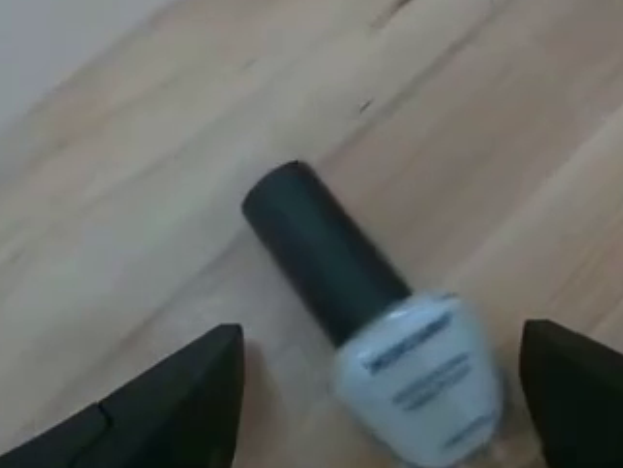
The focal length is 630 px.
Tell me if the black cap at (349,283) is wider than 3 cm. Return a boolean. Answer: False
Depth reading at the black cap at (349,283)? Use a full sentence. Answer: From the lens, the black cap at (349,283) is about 10.7 cm away.
